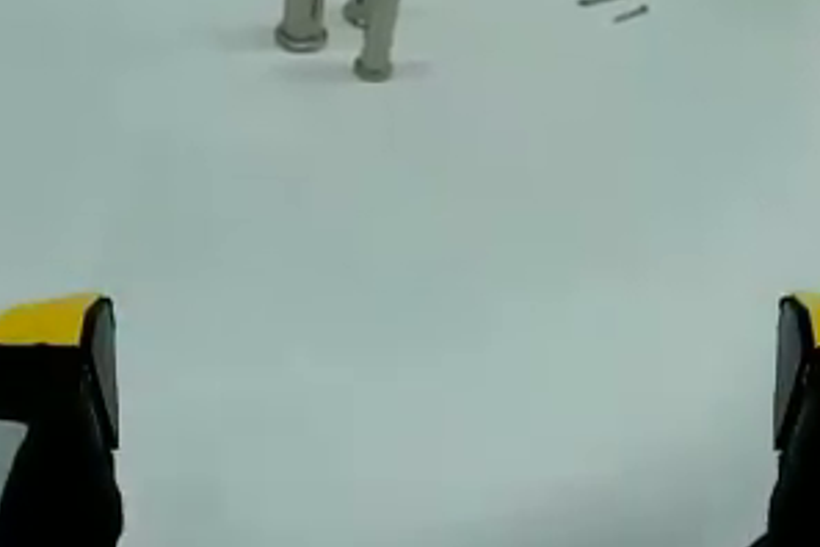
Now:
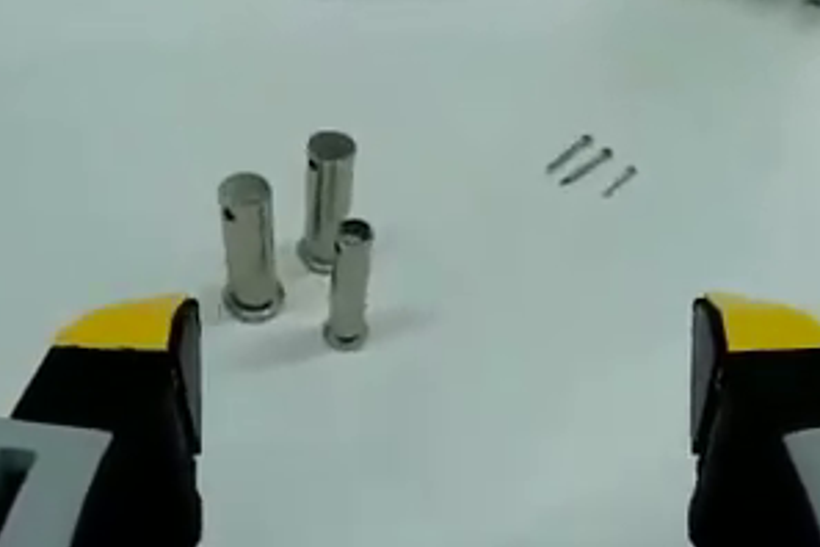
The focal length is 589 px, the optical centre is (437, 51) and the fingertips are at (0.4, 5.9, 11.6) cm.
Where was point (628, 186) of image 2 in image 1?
[639, 19]
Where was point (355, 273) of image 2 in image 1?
[385, 6]
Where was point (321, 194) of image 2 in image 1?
out of view
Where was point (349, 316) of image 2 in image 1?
[377, 51]
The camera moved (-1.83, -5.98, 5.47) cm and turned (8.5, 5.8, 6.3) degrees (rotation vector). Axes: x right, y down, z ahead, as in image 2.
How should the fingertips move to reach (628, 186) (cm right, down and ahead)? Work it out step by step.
Match in image 1: (639, 19)
Lens distortion: too large to triangulate
Depth by eye ≈ 33.9 cm
Right of the camera ≈ 11.6 cm
Down from the camera ≈ 8.3 cm
Offset = (right, down, depth) - fingertips = (11.6, 8.3, 33.9) - (0.4, 5.9, 11.6) = (11.2, 2.4, 22.3) cm
Would closing now pinch that exact spot? no
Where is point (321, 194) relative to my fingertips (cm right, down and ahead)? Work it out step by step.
Match in image 1: out of view, so can't triangulate
Depth by eye ≈ 23.0 cm
Right of the camera ≈ -4.7 cm
Down from the camera ≈ 5.8 cm
Offset = (right, down, depth) - fingertips = (-4.7, 5.8, 23.0) - (0.4, 5.9, 11.6) = (-5.1, -0.1, 11.4) cm
Would closing now pinch that exact spot? no
